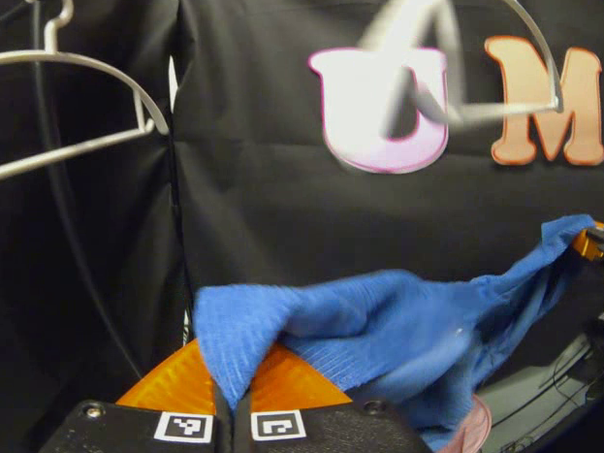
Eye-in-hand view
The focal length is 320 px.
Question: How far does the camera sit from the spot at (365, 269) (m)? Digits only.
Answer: 0.727

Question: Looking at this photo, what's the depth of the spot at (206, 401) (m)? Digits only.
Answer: 0.084

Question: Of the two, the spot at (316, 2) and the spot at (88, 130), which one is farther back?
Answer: spot at (316, 2)

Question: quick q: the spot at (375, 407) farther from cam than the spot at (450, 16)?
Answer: no

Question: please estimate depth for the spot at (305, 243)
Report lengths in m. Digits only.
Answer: 0.740

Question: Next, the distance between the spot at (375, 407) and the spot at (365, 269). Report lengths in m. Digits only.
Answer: 0.663

